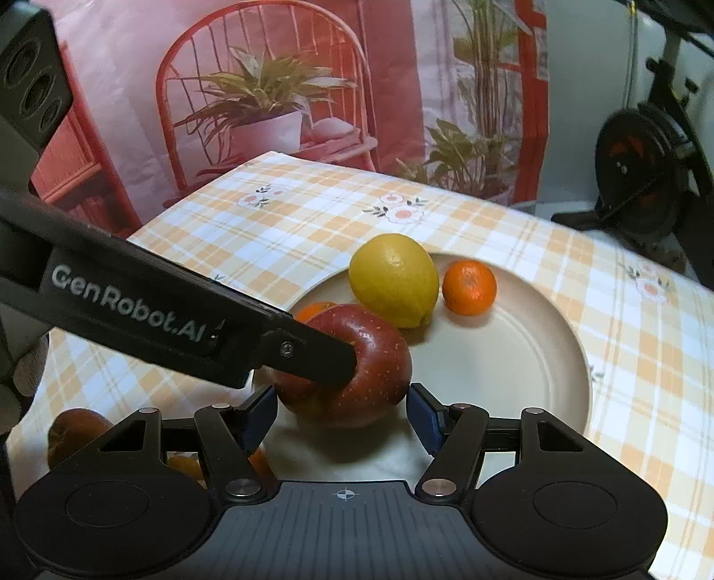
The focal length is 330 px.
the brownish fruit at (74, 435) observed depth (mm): 143
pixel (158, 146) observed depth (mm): 520
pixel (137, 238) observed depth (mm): 425
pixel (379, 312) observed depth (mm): 203
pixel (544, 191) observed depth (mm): 1109
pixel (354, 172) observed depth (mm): 439
